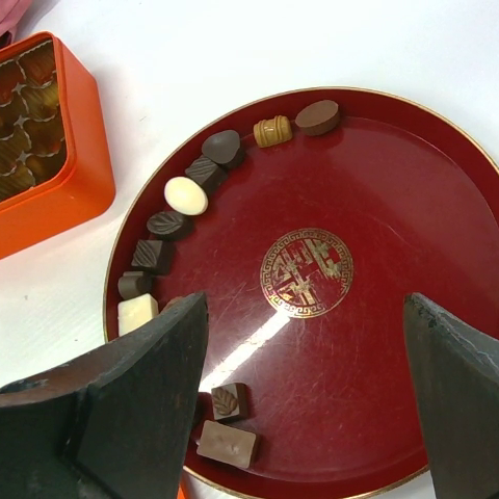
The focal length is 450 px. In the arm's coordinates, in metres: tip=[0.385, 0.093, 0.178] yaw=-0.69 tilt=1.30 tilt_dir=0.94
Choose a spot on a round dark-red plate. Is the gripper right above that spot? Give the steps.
Round dark-red plate: pixel (431, 208)
Spot straight below the gripper: (352, 372)
Error right in the image ≈ 0.063 m
Error up in the image ≈ 0.115 m
Image right, in the arm's axes = (cos(yaw), sin(yaw)) = (cos(-0.69), sin(-0.69)) = (0.771, -0.637)
Image up, in the arm's axes = (-sin(yaw), cos(yaw)) = (0.637, 0.771)
Move = error right × image right + error up × image up = 0.063 × (0.771, -0.637) + 0.115 × (0.637, 0.771) = (0.122, 0.049) m
Target = tip + move = (0.385, 0.093) + (0.122, 0.049) = (0.507, 0.142) m
Distance to move = √(0.122² + 0.049²) = 0.131 m
Lined up (within 0.02 m)? 0.131 ≥ 0.02, so no
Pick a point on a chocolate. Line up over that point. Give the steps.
Chocolate: pixel (185, 195)
Spot straight below the gripper: (352, 372)
Error right in the image ≈ -0.127 m
Error up in the image ≈ 0.140 m
Image right, in the arm's axes = (cos(yaw), sin(yaw)) = (cos(-0.69), sin(-0.69)) = (0.771, -0.637)
Image up, in the arm's axes = (-sin(yaw), cos(yaw)) = (0.637, 0.771)
Move = error right × image right + error up × image up = -0.127 × (0.771, -0.637) + 0.140 × (0.637, 0.771) = (-0.009, 0.189) m
Target = tip + move = (0.385, 0.093) + (-0.009, 0.189) = (0.376, 0.282) m
Distance to move = √((-0.009)² + 0.189²) = 0.189 m
Already lined up (within 0.02 m)? 0.189 ≥ 0.02, so no
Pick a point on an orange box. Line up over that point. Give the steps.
Orange box: pixel (26, 213)
Spot straight below the gripper: (352, 372)
Error right in the image ≈ -0.256 m
Error up in the image ≈ 0.127 m
Image right, in the arm's axes = (cos(yaw), sin(yaw)) = (cos(-0.69), sin(-0.69)) = (0.771, -0.637)
Image up, in the arm's axes = (-sin(yaw), cos(yaw)) = (0.637, 0.771)
Move = error right × image right + error up × image up = -0.256 × (0.771, -0.637) + 0.127 × (0.637, 0.771) = (-0.116, 0.261) m
Target = tip + move = (0.385, 0.093) + (-0.116, 0.261) = (0.269, 0.354) m
Distance to move = √((-0.116)² + 0.261²) = 0.286 m
Already lined up (within 0.02 m)? 0.286 ≥ 0.02, so no
